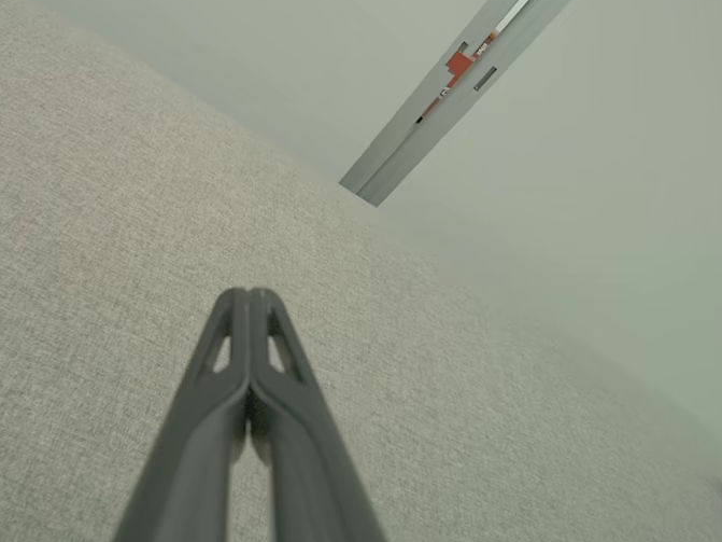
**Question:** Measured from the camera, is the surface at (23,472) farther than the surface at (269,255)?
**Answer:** No

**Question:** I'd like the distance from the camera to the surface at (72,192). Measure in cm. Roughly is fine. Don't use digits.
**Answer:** Twenty-three centimetres

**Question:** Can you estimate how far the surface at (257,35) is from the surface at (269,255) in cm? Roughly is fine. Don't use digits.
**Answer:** Forty-eight centimetres

